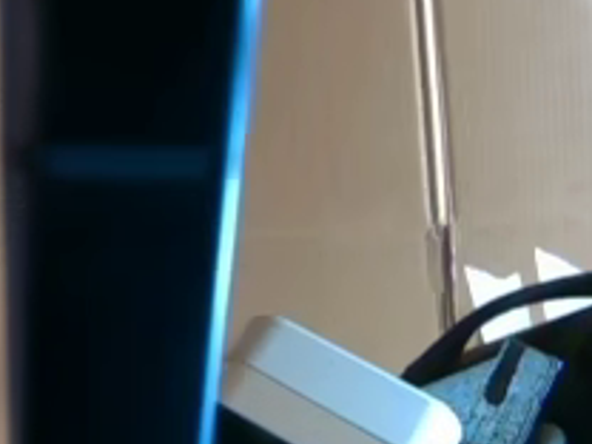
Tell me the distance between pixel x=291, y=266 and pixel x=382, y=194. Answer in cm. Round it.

13 cm.

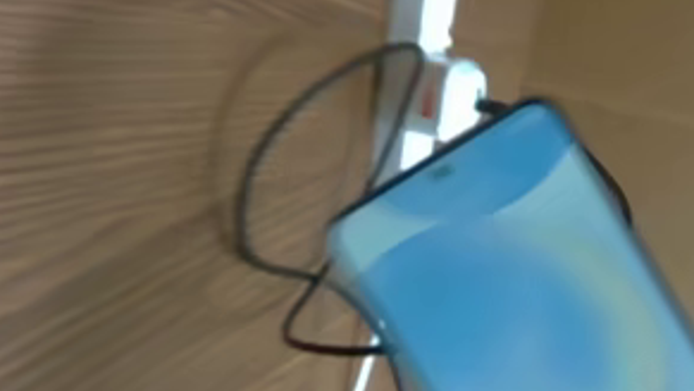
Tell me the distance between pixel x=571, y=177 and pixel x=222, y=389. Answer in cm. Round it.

27 cm.

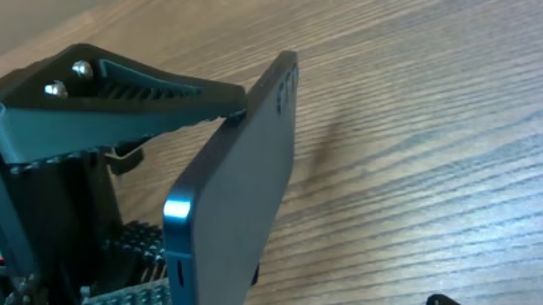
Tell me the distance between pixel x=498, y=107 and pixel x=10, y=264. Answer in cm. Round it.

28 cm.

